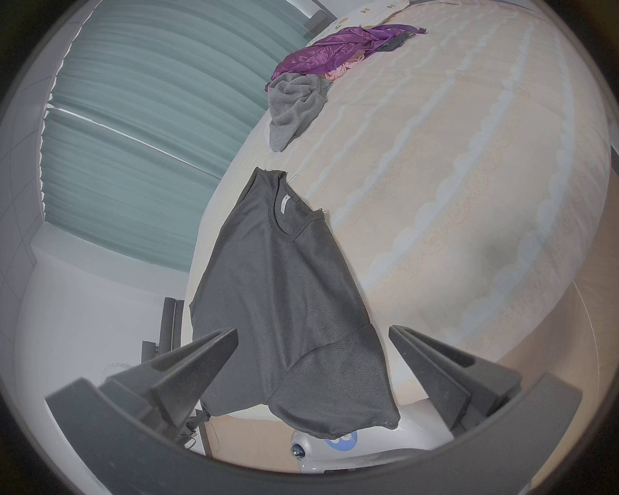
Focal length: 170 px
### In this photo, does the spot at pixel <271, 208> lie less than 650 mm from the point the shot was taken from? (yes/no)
Yes

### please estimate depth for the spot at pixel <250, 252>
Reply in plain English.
The camera is separated from the spot at pixel <250, 252> by 304 mm.

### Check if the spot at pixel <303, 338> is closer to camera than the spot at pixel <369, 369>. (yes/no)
No

